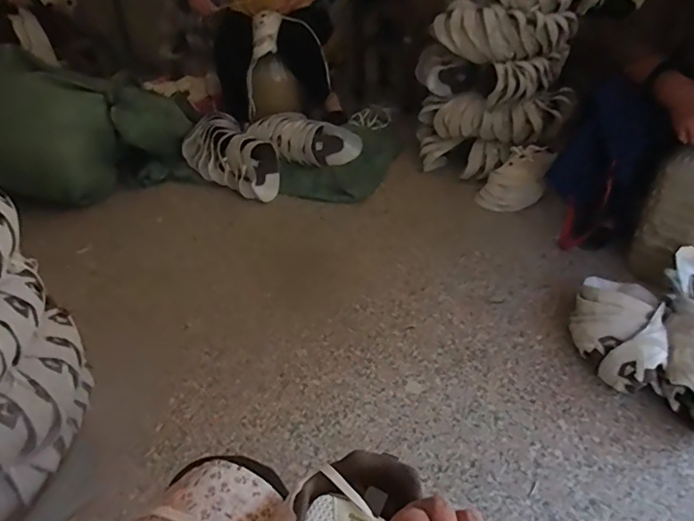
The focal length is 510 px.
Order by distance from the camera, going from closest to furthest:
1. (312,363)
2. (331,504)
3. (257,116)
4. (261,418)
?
(331,504), (261,418), (312,363), (257,116)

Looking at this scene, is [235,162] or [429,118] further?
[429,118]

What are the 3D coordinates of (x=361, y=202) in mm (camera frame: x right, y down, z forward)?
(47, -188, 1652)

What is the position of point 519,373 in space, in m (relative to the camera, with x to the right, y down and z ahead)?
(0.364, 0.238, 1.086)

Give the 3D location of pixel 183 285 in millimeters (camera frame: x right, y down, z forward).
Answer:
(-426, 66, 1338)

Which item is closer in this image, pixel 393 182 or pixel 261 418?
pixel 261 418

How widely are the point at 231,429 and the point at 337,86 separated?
172.6cm

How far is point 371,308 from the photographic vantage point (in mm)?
1240

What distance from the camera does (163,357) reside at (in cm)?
112.4

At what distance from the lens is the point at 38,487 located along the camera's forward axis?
2.785 ft

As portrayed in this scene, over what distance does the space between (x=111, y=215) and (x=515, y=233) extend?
3.990 ft

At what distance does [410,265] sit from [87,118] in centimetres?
104.8

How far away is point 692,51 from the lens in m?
1.127

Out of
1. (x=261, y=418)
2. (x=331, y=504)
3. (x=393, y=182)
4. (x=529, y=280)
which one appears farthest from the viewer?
(x=393, y=182)

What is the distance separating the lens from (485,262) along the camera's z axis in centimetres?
140.4

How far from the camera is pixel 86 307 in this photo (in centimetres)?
125.5

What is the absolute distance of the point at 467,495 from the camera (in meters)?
0.873

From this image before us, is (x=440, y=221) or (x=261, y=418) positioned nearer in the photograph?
(x=261, y=418)

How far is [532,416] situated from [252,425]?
0.543 meters

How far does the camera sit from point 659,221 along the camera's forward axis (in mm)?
1242

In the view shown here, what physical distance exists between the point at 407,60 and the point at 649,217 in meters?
1.353

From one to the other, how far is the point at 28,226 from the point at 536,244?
144.3 centimetres

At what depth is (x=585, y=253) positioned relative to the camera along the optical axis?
141.9 cm
